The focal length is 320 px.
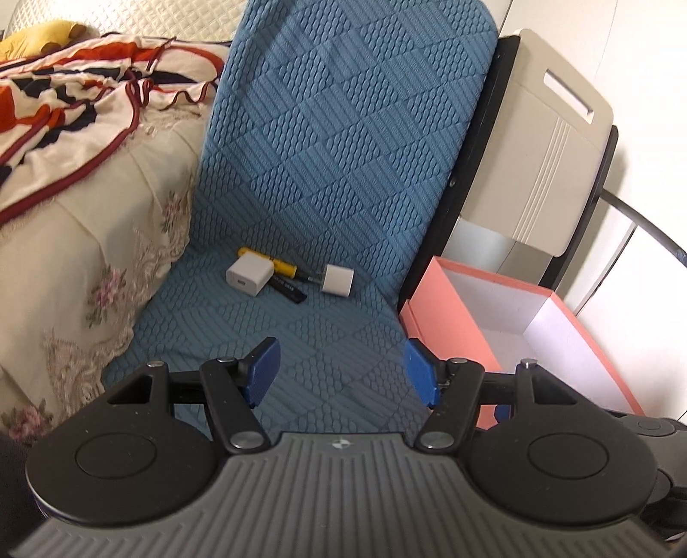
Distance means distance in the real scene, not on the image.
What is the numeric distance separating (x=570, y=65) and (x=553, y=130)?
14.7 cm

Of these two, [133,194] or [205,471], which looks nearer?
[205,471]

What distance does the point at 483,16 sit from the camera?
350 millimetres

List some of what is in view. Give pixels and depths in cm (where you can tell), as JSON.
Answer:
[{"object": "striped blanket", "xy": [65, 98]}, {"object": "white square plastic charger", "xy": [250, 274], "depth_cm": 44.6}, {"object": "white rounded plastic plug adapter", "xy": [338, 279], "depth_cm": 51.1}, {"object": "flat black stick", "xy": [288, 291], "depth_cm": 48.2}, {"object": "blue quilted fabric chair cover", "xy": [326, 172], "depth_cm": 45.7}]

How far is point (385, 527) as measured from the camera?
39 millimetres

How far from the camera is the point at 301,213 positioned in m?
0.481

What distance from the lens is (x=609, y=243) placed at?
0.578m

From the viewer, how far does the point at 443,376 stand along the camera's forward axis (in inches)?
3.80

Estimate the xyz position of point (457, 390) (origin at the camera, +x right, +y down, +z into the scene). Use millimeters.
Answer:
(30, 32, 78)

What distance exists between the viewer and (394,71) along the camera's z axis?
39.9 centimetres

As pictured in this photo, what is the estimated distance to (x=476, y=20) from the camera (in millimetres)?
353

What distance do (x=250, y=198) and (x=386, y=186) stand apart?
20.8cm

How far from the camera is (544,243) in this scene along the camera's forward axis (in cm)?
55.4

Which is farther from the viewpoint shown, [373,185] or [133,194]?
[373,185]

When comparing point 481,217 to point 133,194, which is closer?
point 133,194

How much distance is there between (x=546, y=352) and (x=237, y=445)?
2.272 feet

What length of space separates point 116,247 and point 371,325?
1.218ft

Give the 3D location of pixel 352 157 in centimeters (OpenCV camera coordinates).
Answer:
(1.3, -16.7, 45.1)
